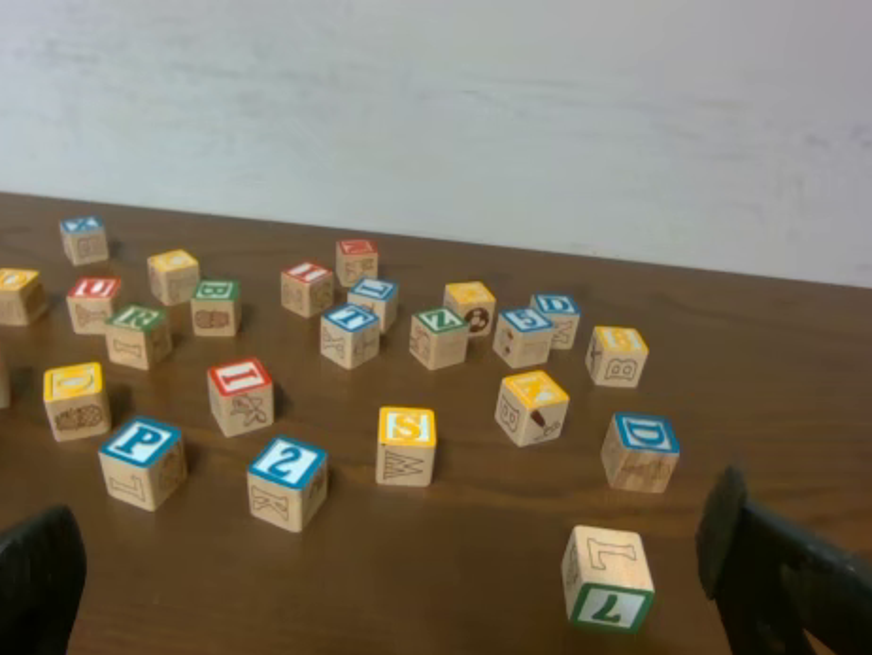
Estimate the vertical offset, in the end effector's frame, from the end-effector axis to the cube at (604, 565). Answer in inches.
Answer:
down by 5 in
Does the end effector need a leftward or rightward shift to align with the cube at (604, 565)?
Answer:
right
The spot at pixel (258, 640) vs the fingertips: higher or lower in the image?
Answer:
lower
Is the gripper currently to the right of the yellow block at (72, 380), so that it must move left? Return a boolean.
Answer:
true
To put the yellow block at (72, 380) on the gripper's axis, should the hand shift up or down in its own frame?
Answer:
down
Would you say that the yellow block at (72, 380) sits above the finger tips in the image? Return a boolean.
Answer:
true
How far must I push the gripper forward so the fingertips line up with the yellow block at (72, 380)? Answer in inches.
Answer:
9 in
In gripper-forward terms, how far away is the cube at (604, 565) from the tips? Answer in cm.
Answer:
12 cm
